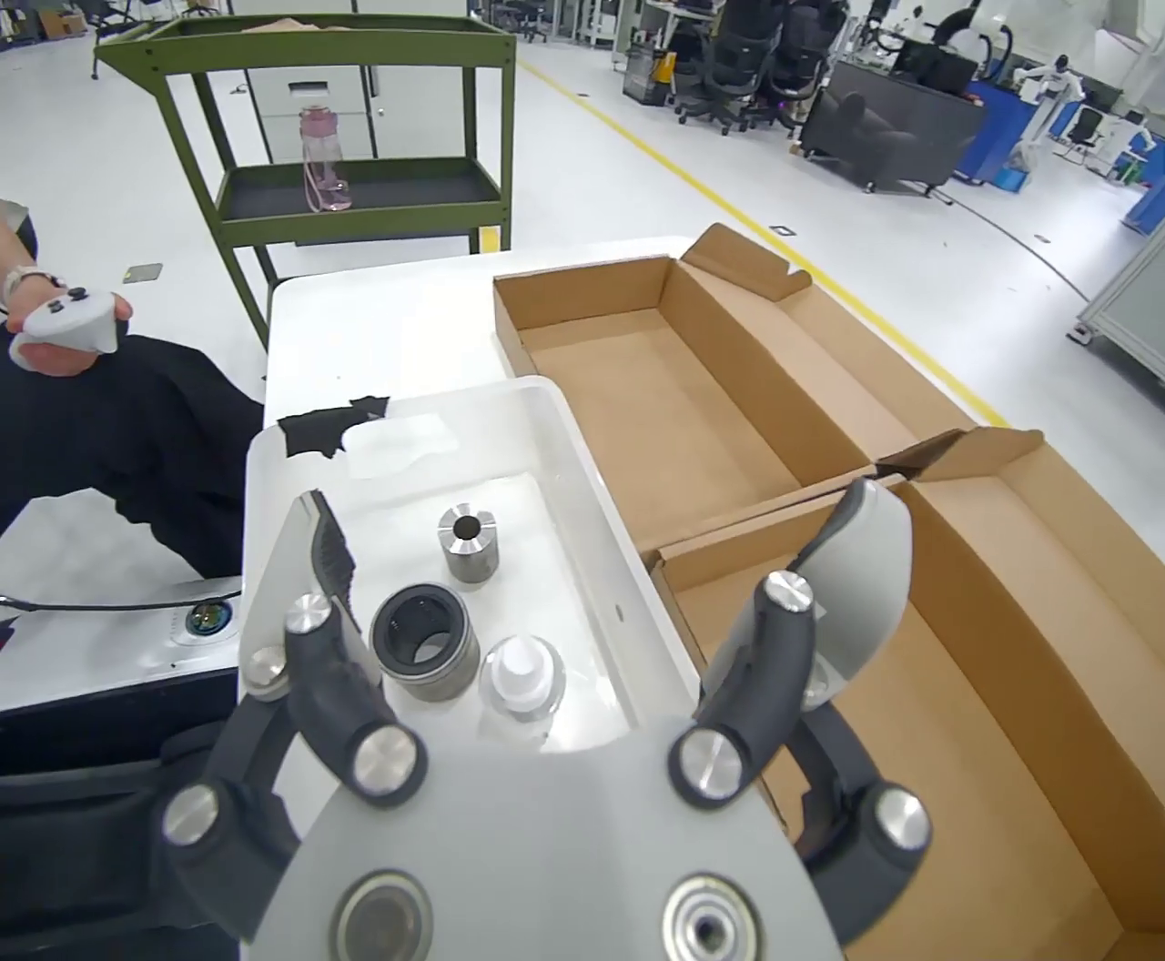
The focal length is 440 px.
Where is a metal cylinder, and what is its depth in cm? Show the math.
Location: (467, 531)
Edges: (441, 545), (496, 541)
Size in pixels = √((496 - 441)² + (545 - 541)²) = 55 px
Physical size ≈ 3.5 cm
Distance from the camera = focal length · physical size / size in pixels = 440 · 3.5 / 55 = 28.0 cm
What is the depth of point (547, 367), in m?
0.453
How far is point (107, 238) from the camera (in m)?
1.578
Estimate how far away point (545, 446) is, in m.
0.338
